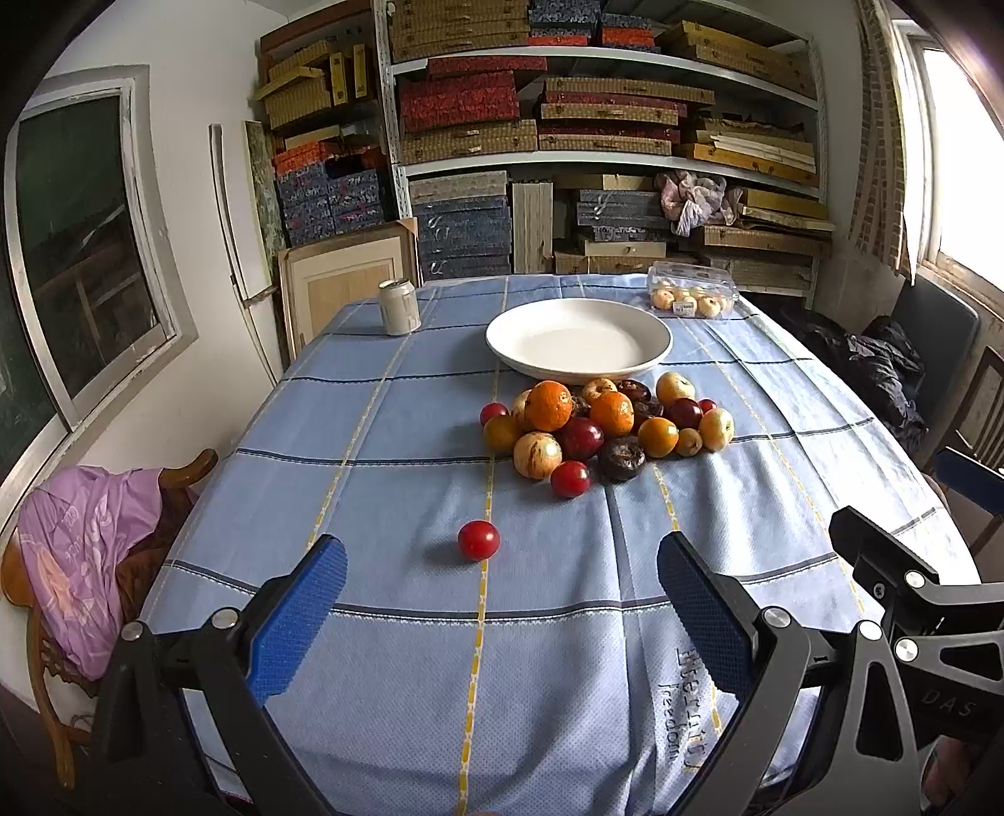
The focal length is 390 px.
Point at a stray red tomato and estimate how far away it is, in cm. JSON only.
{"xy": [479, 539], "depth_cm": 27.6}
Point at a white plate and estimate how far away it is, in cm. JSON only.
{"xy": [573, 341], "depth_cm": 55.0}
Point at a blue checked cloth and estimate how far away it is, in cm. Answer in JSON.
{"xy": [597, 709], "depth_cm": 18.3}
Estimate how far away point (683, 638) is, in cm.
21.1
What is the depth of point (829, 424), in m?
0.36
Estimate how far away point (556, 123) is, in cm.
113.7
